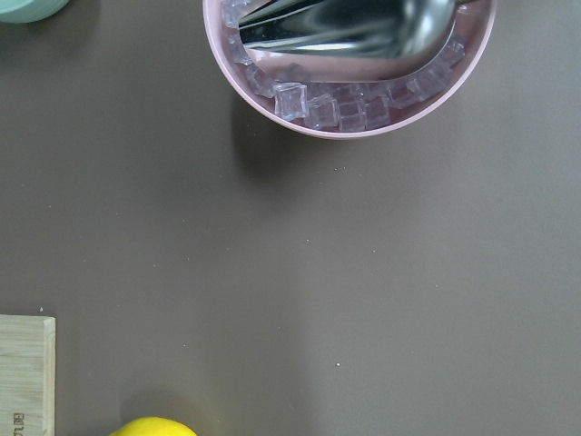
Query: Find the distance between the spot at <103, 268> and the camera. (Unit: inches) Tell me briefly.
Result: 15.5 inches from the camera.
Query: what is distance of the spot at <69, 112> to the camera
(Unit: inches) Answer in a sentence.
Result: It's about 15.9 inches away.
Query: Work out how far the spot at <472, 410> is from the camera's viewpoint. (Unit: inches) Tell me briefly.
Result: 14.1 inches from the camera.
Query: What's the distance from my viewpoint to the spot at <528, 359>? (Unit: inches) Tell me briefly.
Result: About 14.0 inches from the camera.
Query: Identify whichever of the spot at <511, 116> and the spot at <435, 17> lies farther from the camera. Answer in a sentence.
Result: The more distant is the spot at <511, 116>.
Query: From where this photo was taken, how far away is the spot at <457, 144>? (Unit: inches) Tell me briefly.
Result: Close to 14.5 inches.
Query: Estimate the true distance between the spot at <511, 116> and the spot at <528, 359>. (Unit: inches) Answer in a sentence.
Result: The distance is about 8.2 inches.
